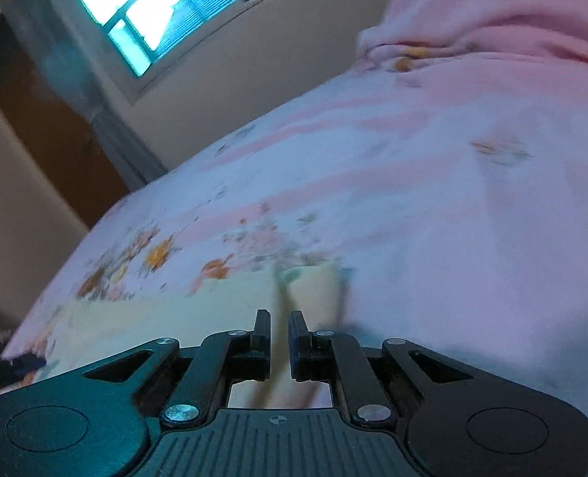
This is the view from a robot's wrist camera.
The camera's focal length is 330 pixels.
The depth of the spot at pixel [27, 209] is 190 cm.
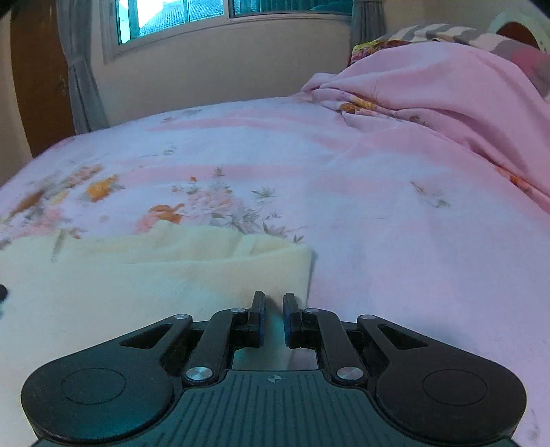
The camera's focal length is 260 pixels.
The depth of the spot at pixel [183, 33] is 107 cm.
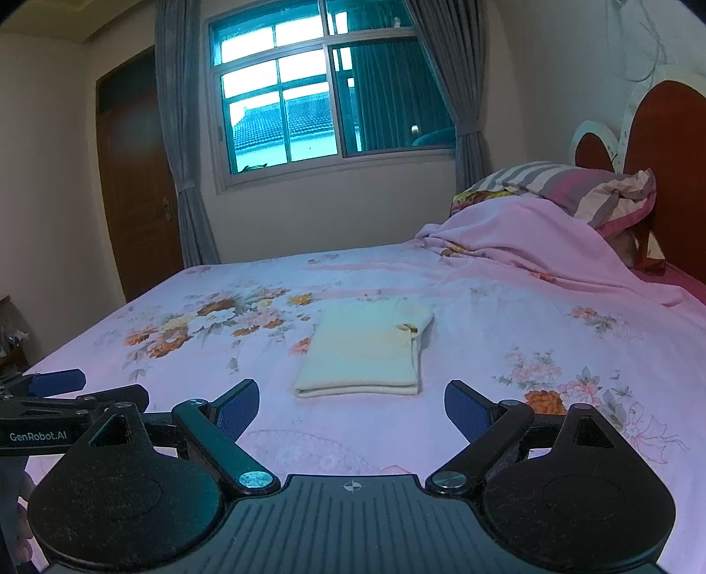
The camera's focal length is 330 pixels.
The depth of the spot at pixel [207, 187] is 202 cm.
